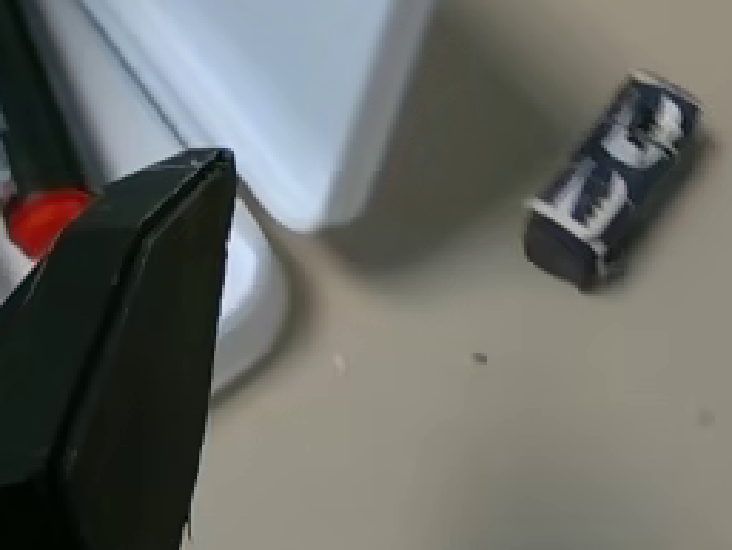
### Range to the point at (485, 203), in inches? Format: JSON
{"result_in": 8.9}

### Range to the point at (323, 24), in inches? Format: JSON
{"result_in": 7.6}

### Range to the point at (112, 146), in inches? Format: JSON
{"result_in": 9.6}

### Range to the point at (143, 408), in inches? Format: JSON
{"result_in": 3.8}

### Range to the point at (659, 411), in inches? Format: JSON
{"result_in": 8.0}

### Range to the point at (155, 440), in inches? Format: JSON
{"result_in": 3.9}

